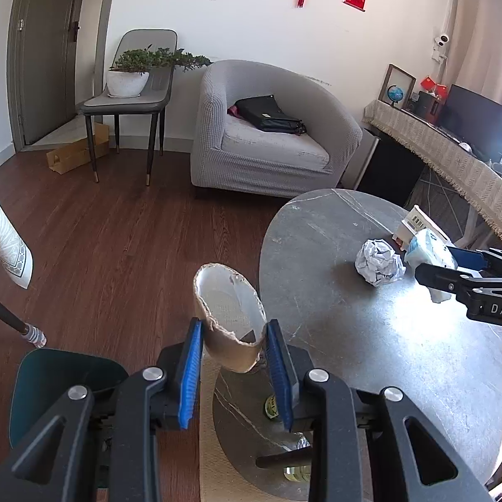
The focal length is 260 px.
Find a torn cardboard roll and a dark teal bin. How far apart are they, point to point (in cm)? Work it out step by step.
Torn cardboard roll: pixel (230, 307), depth ≈ 12.9 cm
Dark teal bin: pixel (47, 373), depth ≈ 36.2 cm
Offset in the image plane ≈ 40.7 cm
Depth offset = 36.2 − 12.9 = 23.3 cm
Distance = √(offset in the image plane² + depth offset²) = √(40.7² + 23.3²) = 46.9 cm
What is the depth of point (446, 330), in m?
0.216
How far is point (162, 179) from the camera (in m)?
1.289
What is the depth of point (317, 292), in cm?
22.2
